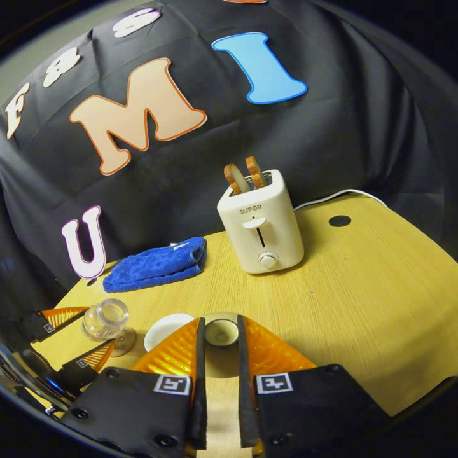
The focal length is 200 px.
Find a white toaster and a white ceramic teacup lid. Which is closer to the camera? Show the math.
White toaster: at (256, 212), depth ≈ 31.1 cm
White ceramic teacup lid: at (165, 326), depth ≈ 25.5 cm
Compare the depths: 25.5 < 31.1
Answer: white ceramic teacup lid
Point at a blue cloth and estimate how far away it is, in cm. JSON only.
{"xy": [165, 264], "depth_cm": 50.4}
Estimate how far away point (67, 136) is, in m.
0.485
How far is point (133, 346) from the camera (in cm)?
29.3
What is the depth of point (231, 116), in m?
0.474
